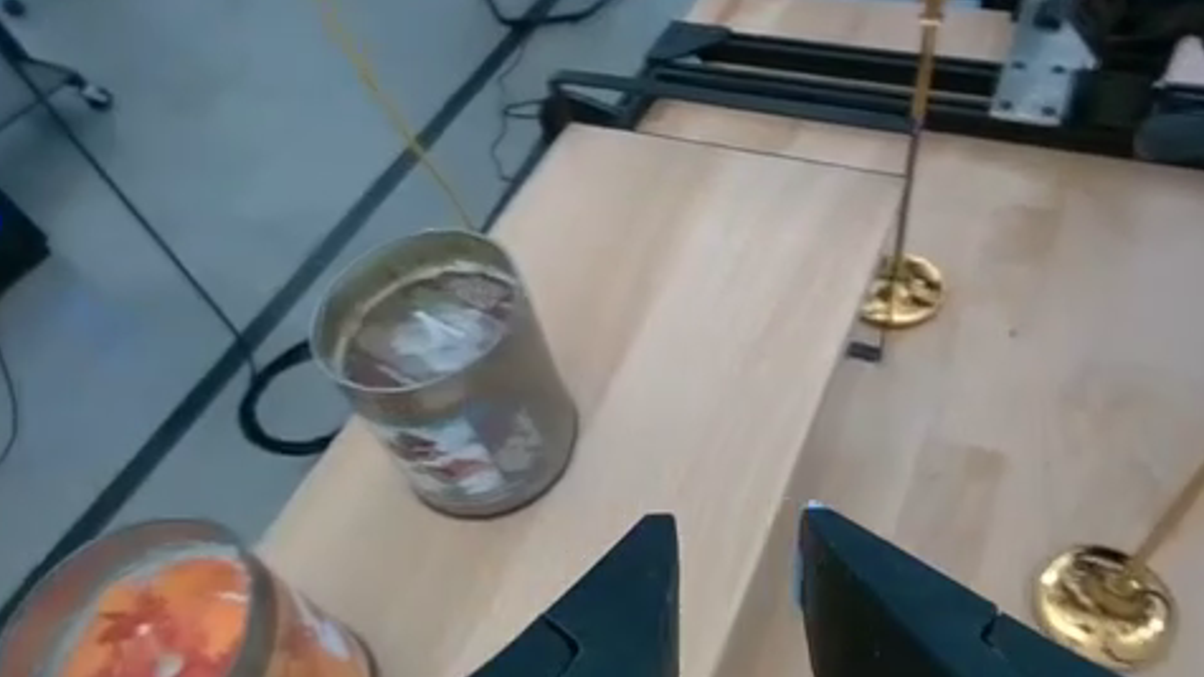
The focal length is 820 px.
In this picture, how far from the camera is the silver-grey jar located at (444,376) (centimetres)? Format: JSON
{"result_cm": 27}
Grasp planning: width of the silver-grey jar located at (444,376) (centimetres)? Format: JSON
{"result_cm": 7}
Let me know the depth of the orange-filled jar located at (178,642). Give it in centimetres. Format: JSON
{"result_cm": 24}
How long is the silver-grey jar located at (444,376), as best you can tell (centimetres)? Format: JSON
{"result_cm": 11}
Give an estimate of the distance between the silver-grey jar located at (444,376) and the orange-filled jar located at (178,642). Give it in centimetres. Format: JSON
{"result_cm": 11}
